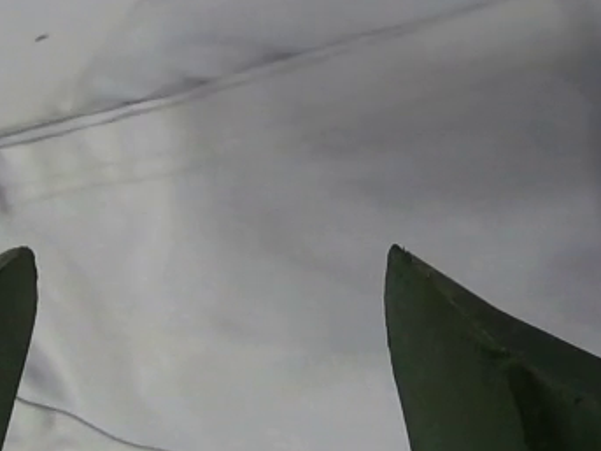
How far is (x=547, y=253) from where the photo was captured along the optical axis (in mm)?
211

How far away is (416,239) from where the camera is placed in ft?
0.702

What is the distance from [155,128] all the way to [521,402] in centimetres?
15.0

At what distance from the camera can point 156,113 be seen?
0.204m

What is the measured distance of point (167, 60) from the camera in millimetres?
199

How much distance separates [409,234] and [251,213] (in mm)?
48

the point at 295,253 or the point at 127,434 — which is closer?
the point at 295,253

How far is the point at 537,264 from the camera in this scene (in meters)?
0.213

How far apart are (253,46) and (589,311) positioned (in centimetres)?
12.8

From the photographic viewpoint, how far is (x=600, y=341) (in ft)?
0.724

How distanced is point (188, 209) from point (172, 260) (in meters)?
0.019

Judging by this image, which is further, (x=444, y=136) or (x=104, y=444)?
(x=104, y=444)

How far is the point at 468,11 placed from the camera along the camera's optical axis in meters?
0.187

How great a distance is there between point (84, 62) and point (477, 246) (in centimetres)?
13.1

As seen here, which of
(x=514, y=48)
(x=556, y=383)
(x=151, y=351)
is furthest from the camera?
(x=151, y=351)

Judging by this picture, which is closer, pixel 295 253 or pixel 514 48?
pixel 514 48

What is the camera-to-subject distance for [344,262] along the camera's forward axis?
0.219 meters

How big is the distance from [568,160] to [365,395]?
99 mm

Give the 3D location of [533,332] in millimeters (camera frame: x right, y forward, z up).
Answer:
(33, 102, -15)

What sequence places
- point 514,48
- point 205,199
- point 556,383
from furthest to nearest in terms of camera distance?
1. point 205,199
2. point 514,48
3. point 556,383

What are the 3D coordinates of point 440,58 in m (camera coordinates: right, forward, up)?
(0.038, 0.192, 0.046)

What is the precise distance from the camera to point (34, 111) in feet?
0.683

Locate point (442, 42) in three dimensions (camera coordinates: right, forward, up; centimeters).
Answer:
(3.9, 19.0, 5.0)
